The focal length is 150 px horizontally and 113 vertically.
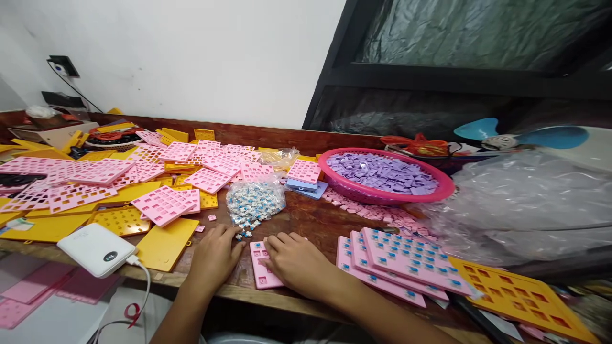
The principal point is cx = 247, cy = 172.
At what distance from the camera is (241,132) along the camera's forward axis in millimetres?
726

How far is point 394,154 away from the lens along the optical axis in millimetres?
581

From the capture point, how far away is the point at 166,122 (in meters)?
0.772

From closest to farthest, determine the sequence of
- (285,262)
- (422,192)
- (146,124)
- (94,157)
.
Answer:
(285,262)
(422,192)
(94,157)
(146,124)

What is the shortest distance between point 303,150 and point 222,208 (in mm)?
571

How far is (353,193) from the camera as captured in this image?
1.506 ft

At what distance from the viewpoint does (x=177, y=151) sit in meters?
0.600

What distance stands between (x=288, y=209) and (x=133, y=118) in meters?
0.950

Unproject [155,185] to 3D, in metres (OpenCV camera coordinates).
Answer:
(-0.302, 0.057, 0.498)

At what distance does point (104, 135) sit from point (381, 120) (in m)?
1.264

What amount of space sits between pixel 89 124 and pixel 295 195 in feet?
3.437

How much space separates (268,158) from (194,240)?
0.473 metres

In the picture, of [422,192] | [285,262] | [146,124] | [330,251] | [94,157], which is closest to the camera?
[285,262]

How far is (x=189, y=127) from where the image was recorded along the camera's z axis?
0.765 m

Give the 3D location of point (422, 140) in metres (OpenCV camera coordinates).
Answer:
(0.725, -0.174, 0.627)

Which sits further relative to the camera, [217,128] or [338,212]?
[217,128]

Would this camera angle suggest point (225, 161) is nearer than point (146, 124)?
Yes

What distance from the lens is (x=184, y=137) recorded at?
31.80 inches

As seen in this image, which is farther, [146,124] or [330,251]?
[146,124]

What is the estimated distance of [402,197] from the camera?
404 mm

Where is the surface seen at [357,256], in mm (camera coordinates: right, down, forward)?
(225, 227, 309)

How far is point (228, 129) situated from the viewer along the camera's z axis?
73.0 cm

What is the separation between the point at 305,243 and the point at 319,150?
2.090 feet
